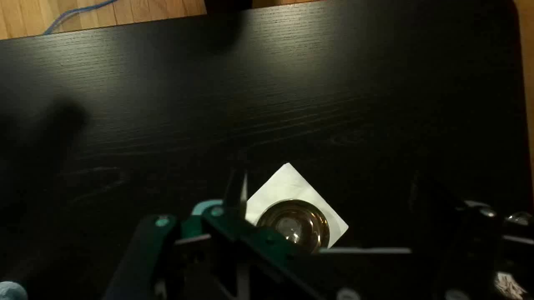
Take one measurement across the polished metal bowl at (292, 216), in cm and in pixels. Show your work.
True size ≈ 11.3 cm
Opposite edges: (269, 207), (329, 237)
Size in the image = √((329 - 269)² + (237 - 207)²) = 67 px
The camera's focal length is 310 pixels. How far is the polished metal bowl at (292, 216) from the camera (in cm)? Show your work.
Depth = focal length × true size / size in the image = 310 × 11.3 / 67 = 52.3 cm
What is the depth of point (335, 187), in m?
0.545
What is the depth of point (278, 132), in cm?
52.9
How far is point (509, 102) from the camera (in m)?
0.577
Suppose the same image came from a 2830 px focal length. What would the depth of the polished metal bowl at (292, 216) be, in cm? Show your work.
Depth = focal length × true size / size in the image = 2830 × 11.3 / 67 = 477.3 cm
